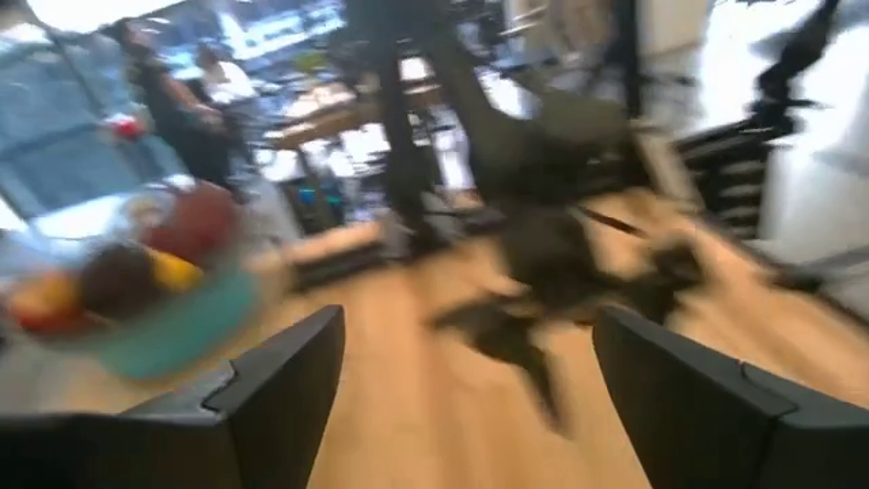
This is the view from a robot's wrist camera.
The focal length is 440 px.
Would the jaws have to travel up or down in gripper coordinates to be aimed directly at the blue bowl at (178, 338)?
Shift down.
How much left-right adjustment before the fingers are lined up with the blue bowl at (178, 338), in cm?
It comes to 22 cm to the left.
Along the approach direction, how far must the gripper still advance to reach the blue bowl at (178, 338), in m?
Still 0.21 m.
